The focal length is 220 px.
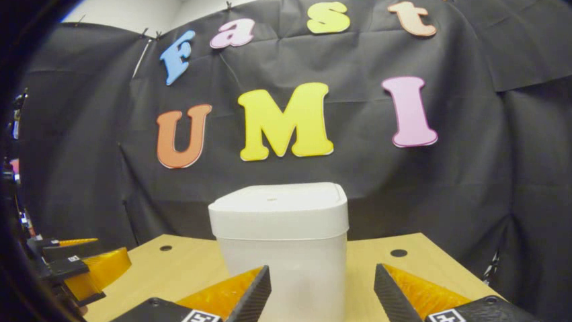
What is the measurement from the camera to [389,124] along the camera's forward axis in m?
0.661

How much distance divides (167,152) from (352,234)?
87.9cm

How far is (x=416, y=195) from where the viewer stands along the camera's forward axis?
2.129 ft

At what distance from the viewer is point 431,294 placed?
2.98 inches

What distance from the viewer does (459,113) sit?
585 millimetres

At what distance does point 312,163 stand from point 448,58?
733 mm

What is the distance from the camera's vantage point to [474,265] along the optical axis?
54.6 centimetres

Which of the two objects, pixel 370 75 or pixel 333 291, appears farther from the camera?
pixel 370 75

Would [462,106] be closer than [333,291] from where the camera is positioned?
No

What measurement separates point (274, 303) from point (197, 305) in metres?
0.283

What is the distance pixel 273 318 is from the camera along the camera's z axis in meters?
0.300

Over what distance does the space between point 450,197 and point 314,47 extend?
853 mm

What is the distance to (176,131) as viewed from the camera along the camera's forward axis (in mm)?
881

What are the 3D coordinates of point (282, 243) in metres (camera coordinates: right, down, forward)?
(-0.008, 0.126, 0.273)

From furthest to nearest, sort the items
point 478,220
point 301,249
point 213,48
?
point 213,48
point 478,220
point 301,249

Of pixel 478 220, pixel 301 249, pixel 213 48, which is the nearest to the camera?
pixel 301 249

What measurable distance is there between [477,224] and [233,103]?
112.5cm

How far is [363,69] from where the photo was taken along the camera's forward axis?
710 mm

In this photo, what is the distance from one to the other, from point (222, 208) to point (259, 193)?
0.313 feet

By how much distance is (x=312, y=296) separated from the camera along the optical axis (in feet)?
0.924

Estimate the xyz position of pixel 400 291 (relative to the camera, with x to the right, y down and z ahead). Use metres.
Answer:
(0.061, 0.083, 0.087)

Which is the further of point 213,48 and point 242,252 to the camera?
point 213,48

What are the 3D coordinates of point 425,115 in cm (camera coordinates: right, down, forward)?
(46.4, -18.6, 61.0)
